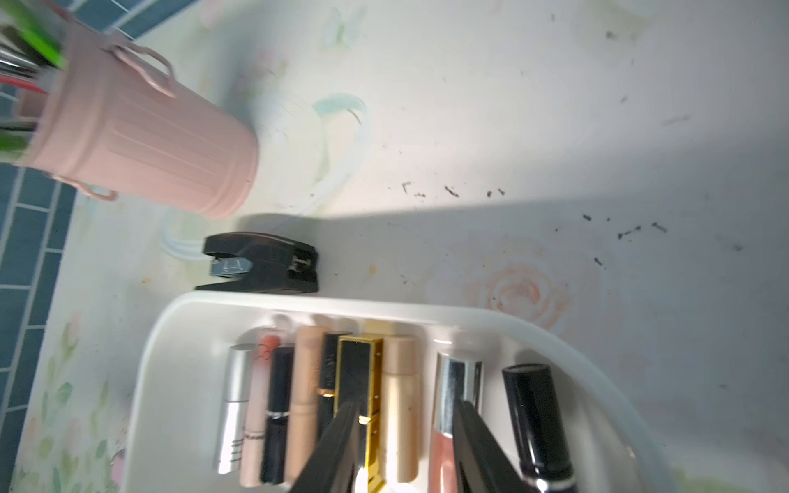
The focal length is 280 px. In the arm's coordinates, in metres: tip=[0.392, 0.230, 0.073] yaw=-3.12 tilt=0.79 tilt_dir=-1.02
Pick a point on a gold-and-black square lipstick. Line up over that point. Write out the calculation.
Gold-and-black square lipstick: pixel (360, 351)
Spot straight below the gripper: (433, 388)
Gap right in the image ≈ -0.037 m
Gap up in the image ≈ 0.014 m
Image right, in the arm's axes = (cos(yaw), sin(yaw)) = (cos(-3.12), sin(-3.12)) = (-1.000, -0.022)
Image up, in the arm's axes = (-sin(yaw), cos(yaw)) = (0.022, -1.000)
Move = gap right · image right + gap up · image up = -0.037 · (-1.000, -0.022) + 0.014 · (0.022, -1.000) = (0.037, -0.013) m
New position = tip + move = (0.392, 0.230) + (0.037, -0.013) = (0.429, 0.217) m
Length of the move = √(0.037² + (-0.013)²) = 0.039 m
Lined up already (within 0.02 m)? 0.039 ≥ 0.02, so no
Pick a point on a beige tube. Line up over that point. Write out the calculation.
Beige tube: pixel (401, 411)
Spot straight below the gripper: (433, 388)
Gap right in the image ≈ -0.016 m
Gap up in the image ≈ -0.012 m
Image right, in the arm's axes = (cos(yaw), sin(yaw)) = (cos(-3.12), sin(-3.12)) = (-1.000, -0.022)
Image up, in the arm's axes = (-sin(yaw), cos(yaw)) = (0.022, -1.000)
Move = gap right · image right + gap up · image up = -0.016 · (-1.000, -0.022) + (-0.012) · (0.022, -1.000) = (0.016, 0.012) m
New position = tip + move = (0.392, 0.230) + (0.016, 0.012) = (0.408, 0.242) m
Length of the move = √(0.016² + 0.012²) = 0.02000 m
Lined up already (within 0.02 m)? 0.02000 ≥ 0.02, so no
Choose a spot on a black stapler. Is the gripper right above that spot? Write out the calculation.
Black stapler: pixel (267, 262)
Spot straight below the gripper: (433, 388)
Gap right in the image ≈ -0.118 m
Gap up in the image ≈ 0.062 m
Image right, in the arm's axes = (cos(yaw), sin(yaw)) = (cos(-3.12), sin(-3.12)) = (-1.000, -0.022)
Image up, in the arm's axes = (-sin(yaw), cos(yaw)) = (0.022, -1.000)
Move = gap right · image right + gap up · image up = -0.118 · (-1.000, -0.022) + 0.062 · (0.022, -1.000) = (0.119, -0.059) m
New position = tip + move = (0.392, 0.230) + (0.119, -0.059) = (0.511, 0.171) m
Length of the move = √(0.119² + (-0.059)²) = 0.133 m
Lined up (within 0.02 m)? 0.133 ≥ 0.02, so no
